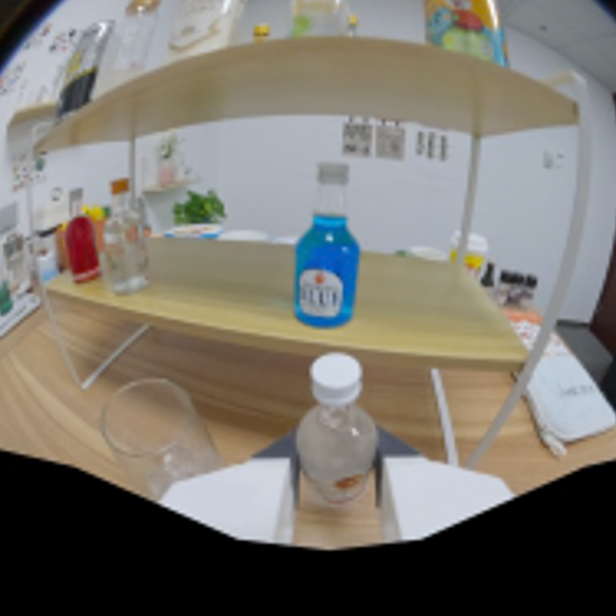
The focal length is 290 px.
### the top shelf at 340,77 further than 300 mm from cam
No.

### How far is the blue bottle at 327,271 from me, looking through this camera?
Approx. 162 mm.

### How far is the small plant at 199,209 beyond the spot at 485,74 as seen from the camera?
Approx. 1255 mm.

